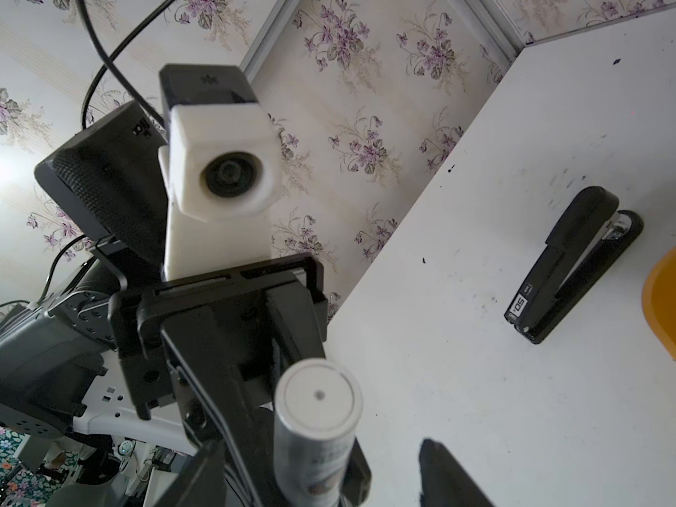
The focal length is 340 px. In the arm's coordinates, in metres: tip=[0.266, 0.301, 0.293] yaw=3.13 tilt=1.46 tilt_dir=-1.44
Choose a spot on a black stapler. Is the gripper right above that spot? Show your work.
Black stapler: at (594, 232)
Spot straight below the gripper: (317, 460)
Gap right in the picture ≈ 0.110 m
Gap up in the picture ≈ 0.234 m
Picture right, in the arm's axes = (cos(yaw), sin(yaw)) = (cos(3.13), sin(3.13)) = (-1.000, 0.012)
Picture up, in the arm's axes = (-sin(yaw), cos(yaw)) = (-0.012, -1.000)
Move = gap right * picture right + gap up * picture up = 0.110 * (-1.000, 0.012) + 0.234 * (-0.012, -1.000) = (-0.113, -0.233) m
New position = tip + move = (0.266, 0.301) + (-0.113, -0.233) = (0.153, 0.068) m
Length of the move = sqrt((-0.113)^2 + (-0.233)^2) = 0.259 m
Lined up (within 0.02 m)? 0.259 >= 0.02, so no
